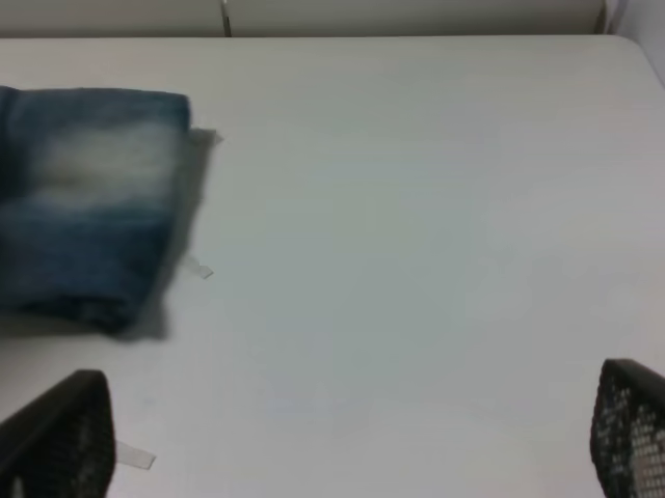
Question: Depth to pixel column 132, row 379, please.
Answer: It's about 414 millimeters away.

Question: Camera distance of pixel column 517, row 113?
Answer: Approximately 592 millimeters.

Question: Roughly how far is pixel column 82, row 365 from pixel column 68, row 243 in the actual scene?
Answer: Best guess: 94 millimeters.

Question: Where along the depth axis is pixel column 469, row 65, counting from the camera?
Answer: The depth is 639 millimeters.

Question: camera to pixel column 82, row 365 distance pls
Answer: Its depth is about 420 millimeters.

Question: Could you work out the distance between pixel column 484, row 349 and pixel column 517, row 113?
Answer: It comes to 261 millimeters.

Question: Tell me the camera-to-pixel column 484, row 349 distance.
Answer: Looks like 430 millimeters.

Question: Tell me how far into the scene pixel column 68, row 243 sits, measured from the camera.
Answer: Close to 459 millimeters.

